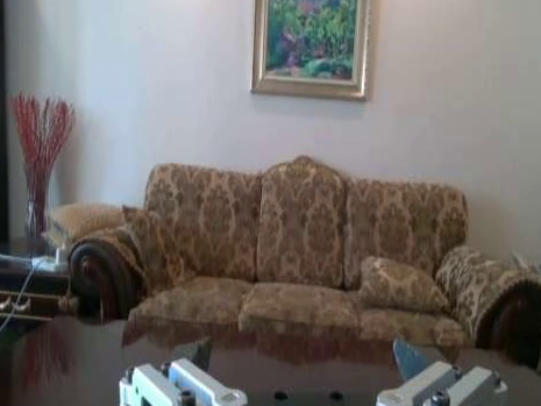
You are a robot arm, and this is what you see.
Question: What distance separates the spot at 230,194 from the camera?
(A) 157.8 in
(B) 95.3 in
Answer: (B) 95.3 in

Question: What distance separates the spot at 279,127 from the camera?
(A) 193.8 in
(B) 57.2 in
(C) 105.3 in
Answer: (C) 105.3 in

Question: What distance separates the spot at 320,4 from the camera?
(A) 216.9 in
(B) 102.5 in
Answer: (B) 102.5 in

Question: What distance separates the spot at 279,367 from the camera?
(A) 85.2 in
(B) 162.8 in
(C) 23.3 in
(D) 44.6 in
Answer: (D) 44.6 in

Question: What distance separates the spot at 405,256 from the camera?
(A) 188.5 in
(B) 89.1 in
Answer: (B) 89.1 in

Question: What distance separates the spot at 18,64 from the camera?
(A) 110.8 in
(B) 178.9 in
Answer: (A) 110.8 in

